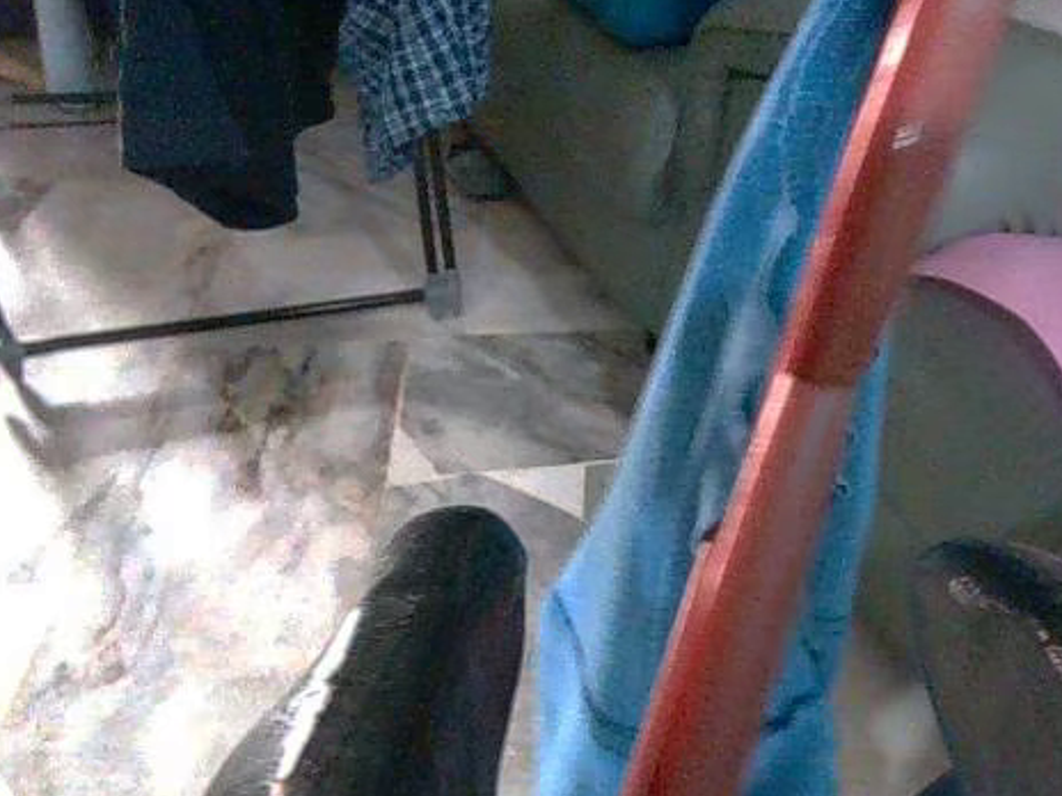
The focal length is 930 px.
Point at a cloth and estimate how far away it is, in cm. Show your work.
Position in the image: (413, 35)
Edges: (353, 76), (486, 76)
Apparent span = 486 - 353 = 133 px
Physical span: about 12.9 cm
Distance from the camera = focal length * physical span / apparent span = 930 * 12.9 / 133 = 90.2 cm
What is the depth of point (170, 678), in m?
0.888
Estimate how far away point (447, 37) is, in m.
0.846
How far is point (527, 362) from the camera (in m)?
1.347
